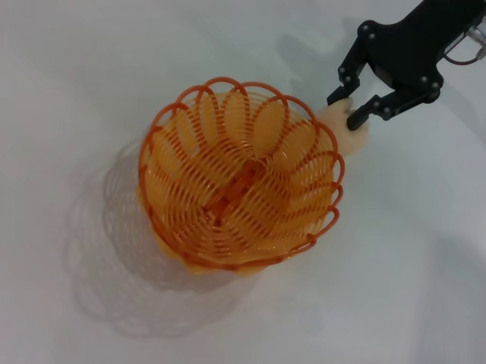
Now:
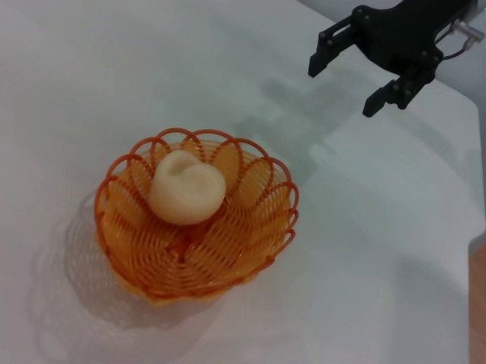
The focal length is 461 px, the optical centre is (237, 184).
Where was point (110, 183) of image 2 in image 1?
[154, 134]
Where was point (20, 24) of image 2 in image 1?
out of view
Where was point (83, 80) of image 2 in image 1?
[124, 16]
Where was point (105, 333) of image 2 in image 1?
[141, 289]
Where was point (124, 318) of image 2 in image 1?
[160, 275]
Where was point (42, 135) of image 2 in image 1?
[81, 74]
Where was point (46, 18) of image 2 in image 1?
out of view
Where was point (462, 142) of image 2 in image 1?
out of view
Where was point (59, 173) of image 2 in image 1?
[98, 117]
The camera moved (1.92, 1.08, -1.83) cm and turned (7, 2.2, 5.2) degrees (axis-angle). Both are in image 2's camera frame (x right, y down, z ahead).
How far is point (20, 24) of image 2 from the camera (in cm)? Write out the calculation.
In image 1: out of view, so can't triangulate
Estimated depth: about 46.6 cm
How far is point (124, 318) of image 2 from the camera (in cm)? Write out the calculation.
In image 1: (160, 275)
Lens distortion: small
With the camera's turn undone = (160, 275) rotated by (-7, -2.2, -5.2) degrees = (150, 344)
Shift in x = 150 - 124 = 26 px
Pixels from centre = 150 - 237 = -87 px
Depth = (focal length * move right - pixels from centre * move ahead) / shift = (461 * 1.92 - (-87) * (-1.83)) / 26 = (885.12 - 159.21) / 26 = 725.91 / 26 = 27.9 cm
